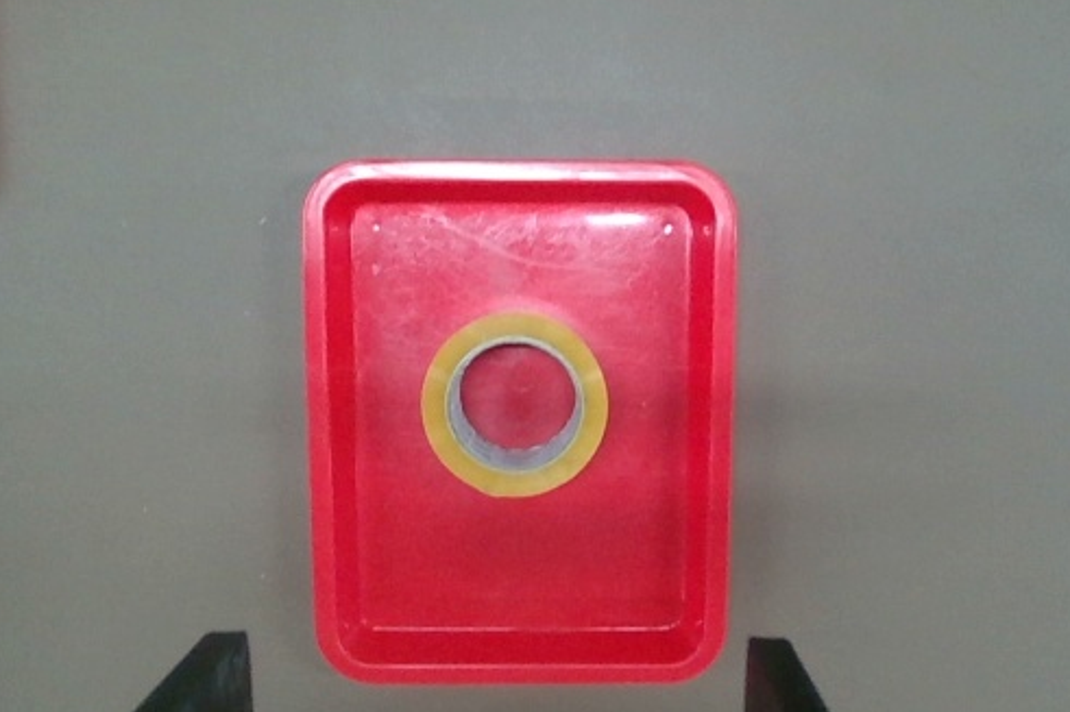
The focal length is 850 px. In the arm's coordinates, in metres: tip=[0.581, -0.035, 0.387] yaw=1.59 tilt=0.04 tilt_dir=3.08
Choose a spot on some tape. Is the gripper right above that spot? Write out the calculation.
Tape: at (497, 469)
Going straight down, the gripper lands at: (539, 396)
Gap right in the picture ~ -0.025 m
Gap up in the picture ~ -0.038 m
Picture right, in the arm's axes = (cos(yaw), sin(yaw)) = (cos(1.59), sin(1.59)) = (-0.019, 1.000)
Picture up, in the arm's axes = (-sin(yaw), cos(yaw)) = (-1.000, -0.019)
Move = gap right * picture right + gap up * picture up = -0.025 * (-0.019, 1.000) + (-0.038) * (-1.000, -0.019) = (0.038, -0.024) m
Goal = tip + move = (0.581, -0.035) + (0.038, -0.024) = (0.619, -0.059) m
Distance to move = sqrt(0.038**2 + (-0.024)**2) = 0.045 m
Lined up (within 0.02 m)? 0.045 >= 0.02, so no
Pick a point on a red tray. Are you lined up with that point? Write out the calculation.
Red tray: at (511, 534)
Going straight down, the gripper lands at: (539, 396)
Gap right in the picture ~ -0.020 m
Gap up in the picture ~ -0.093 m
Picture right, in the arm's axes = (cos(yaw), sin(yaw)) = (cos(1.59), sin(1.59)) = (-0.019, 1.000)
Picture up, in the arm's axes = (-sin(yaw), cos(yaw)) = (-1.000, -0.019)
Move = gap right * picture right + gap up * picture up = -0.020 * (-0.019, 1.000) + (-0.093) * (-1.000, -0.019) = (0.093, -0.018) m
Goal = tip + move = (0.581, -0.035) + (0.093, -0.018) = (0.674, -0.053) m
Distance to move = sqrt(0.093**2 + (-0.018)**2) = 0.095 m
Lined up (within 0.02 m)? 0.095 >= 0.02, so no
